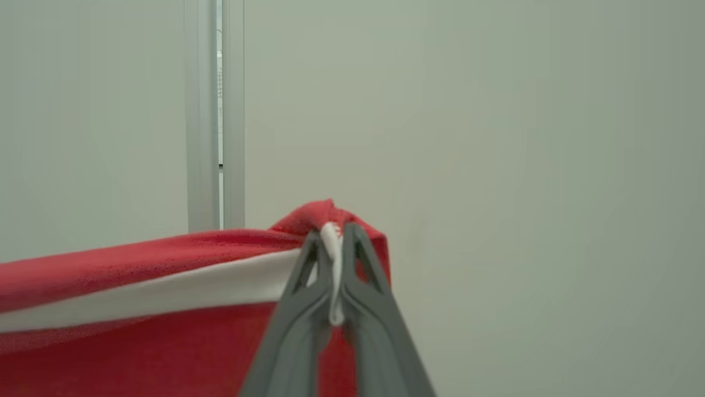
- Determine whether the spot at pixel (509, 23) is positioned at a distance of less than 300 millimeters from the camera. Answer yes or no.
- No.
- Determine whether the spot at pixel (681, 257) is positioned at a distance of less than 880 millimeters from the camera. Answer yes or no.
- Yes.
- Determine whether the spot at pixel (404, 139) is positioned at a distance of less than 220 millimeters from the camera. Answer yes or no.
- No.
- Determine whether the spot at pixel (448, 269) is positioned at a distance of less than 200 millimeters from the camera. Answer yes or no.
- No.
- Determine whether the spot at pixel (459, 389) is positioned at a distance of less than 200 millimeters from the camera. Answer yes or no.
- No.
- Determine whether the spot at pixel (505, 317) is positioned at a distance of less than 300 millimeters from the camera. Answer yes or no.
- No.
